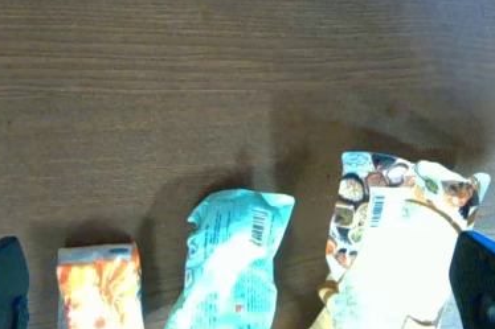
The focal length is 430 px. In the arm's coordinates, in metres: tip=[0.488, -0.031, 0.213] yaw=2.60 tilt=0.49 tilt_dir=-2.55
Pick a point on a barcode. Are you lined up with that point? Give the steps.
Barcode: at (260, 216)
Spot straight below the gripper: (172, 146)
Offset right in the picture ≈ 0.056 m
Offset up in the picture ≈ -0.042 m
Picture right, in the arm's axes = (cos(yaw), sin(yaw)) = (cos(2.60), sin(2.60)) = (-0.857, 0.516)
Picture up, in the arm's axes = (-sin(yaw), cos(yaw)) = (-0.516, -0.857)
Move = offset right * picture right + offset up * picture up = 0.056 * (-0.857, 0.516) + (-0.042) * (-0.516, -0.857) = (-0.026, 0.065) m
Target = tip + move = (0.488, -0.031) + (-0.026, 0.065) = (0.462, 0.034) m
Distance to move = sqrt((-0.026)^2 + 0.065^2) = 0.070 m
Lined up (within 0.02 m)? 0.070 >= 0.02, so no
